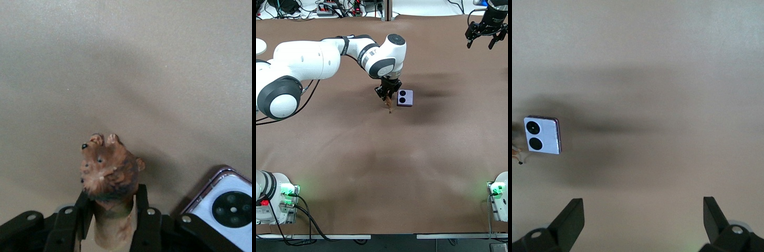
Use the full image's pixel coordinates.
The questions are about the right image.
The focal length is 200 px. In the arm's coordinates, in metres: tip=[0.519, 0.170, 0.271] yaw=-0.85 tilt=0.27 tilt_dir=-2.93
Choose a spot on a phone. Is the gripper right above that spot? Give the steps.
Phone: pixel (541, 135)
Going straight down, the gripper lands at: (667, 110)
Offset right in the picture: about -0.281 m
Offset up in the picture: about -0.058 m
Picture right, in the arm's axes = (cos(yaw), sin(yaw)) = (cos(-0.85), sin(-0.85)) = (0.660, -0.751)
Picture up, in the arm's axes = (-sin(yaw), cos(yaw)) = (0.751, 0.660)
Move = offset right * picture right + offset up * picture up = -0.281 * (0.660, -0.751) + (-0.058) * (0.751, 0.660) = (-0.229, 0.173) m
Goal = tip + move = (0.519, 0.170) + (-0.229, 0.173) = (0.290, 0.343) m
Length of the move = sqrt((-0.229)^2 + 0.173^2) = 0.287 m
Lined up (within 0.02 m)? 0.287 >= 0.02, so no
